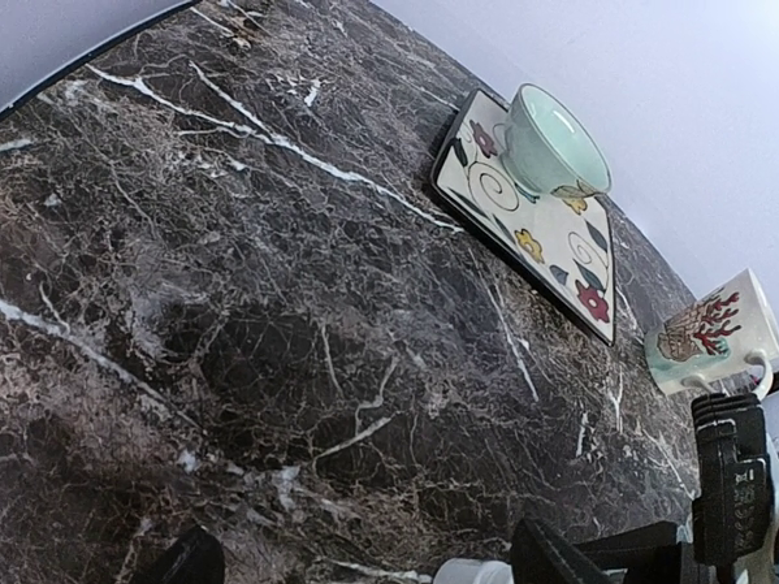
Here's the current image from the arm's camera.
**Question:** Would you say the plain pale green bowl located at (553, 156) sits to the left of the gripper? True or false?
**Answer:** False.

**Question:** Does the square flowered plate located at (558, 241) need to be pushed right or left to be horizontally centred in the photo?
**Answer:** left

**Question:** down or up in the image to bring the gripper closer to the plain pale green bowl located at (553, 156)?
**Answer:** up

